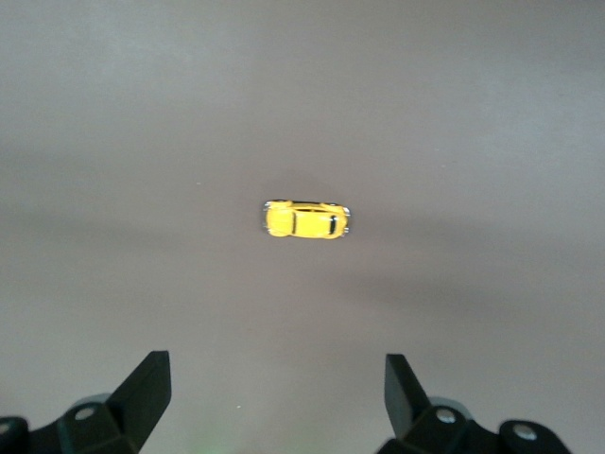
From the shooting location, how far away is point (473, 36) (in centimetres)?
43.5

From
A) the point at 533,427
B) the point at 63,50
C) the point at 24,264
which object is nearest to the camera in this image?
the point at 533,427

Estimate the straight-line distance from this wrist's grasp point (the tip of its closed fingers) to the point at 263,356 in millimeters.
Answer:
421

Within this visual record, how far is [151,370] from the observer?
0.13 metres

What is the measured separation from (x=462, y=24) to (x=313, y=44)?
17.9cm

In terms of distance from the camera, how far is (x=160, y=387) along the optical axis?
14.2 centimetres

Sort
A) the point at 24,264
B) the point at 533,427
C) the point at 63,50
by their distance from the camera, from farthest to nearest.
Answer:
the point at 24,264
the point at 63,50
the point at 533,427

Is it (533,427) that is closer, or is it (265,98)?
(533,427)

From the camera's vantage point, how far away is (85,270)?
20.47 inches

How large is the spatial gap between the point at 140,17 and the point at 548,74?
0.50 meters

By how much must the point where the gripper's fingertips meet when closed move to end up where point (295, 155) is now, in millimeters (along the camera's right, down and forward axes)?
(-1, -154, 312)

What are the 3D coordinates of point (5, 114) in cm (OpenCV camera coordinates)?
(-38.0, -14.4, 46.0)

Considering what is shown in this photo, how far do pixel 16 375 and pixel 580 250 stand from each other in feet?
2.84

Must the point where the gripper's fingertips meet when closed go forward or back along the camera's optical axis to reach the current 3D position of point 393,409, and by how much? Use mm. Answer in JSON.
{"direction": "back", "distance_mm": 32}

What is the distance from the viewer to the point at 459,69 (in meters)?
0.45

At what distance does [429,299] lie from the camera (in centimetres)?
53.1

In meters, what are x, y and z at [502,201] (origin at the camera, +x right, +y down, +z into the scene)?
(0.267, -0.036, 0.491)

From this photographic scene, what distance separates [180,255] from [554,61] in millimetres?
543

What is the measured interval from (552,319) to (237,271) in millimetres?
470

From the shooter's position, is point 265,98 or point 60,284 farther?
point 60,284

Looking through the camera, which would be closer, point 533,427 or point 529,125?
point 533,427

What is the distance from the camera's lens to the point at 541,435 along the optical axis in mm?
92

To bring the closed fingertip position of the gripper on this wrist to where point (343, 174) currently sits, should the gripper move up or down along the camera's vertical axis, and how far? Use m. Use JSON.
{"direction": "up", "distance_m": 0.131}

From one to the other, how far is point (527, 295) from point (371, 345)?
0.24 metres

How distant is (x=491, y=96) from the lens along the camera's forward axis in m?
0.45

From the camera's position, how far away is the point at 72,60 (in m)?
0.44

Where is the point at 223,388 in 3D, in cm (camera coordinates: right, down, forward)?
(-12.9, 25.3, 57.6)
